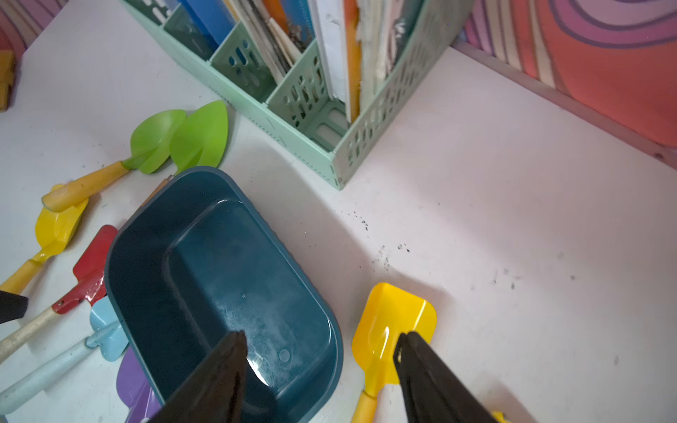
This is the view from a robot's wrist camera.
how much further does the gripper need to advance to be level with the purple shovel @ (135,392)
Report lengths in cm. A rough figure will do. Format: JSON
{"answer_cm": 9}
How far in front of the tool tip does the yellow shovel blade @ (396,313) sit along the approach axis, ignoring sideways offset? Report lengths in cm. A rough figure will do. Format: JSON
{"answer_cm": 11}
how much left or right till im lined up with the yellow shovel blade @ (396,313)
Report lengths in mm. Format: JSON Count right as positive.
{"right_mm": 67}
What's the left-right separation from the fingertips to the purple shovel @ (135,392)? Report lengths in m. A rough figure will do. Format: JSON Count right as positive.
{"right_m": -0.22}
